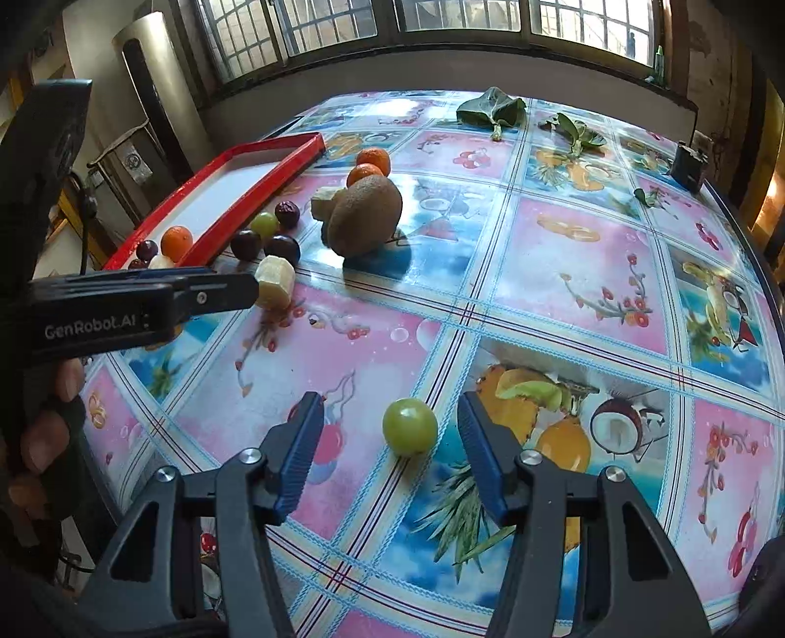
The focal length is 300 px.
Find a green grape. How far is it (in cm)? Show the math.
Position in the image: (410, 428)
Opposite edges: (383, 433), (435, 418)
Span in the image = sqrt((435 - 383)**2 + (433 - 418)**2) = 54 px
Physical span ~ 2.1 cm
Distance from the camera = focal length * physical span / span in the image = 300 * 2.1 / 54 = 11.7 cm
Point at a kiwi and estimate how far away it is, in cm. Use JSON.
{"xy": [366, 216], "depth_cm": 17.5}
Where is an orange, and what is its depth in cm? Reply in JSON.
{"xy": [374, 156], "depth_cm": 23.4}
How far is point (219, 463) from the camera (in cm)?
12.6
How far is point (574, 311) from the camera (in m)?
0.150
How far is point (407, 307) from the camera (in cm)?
17.0
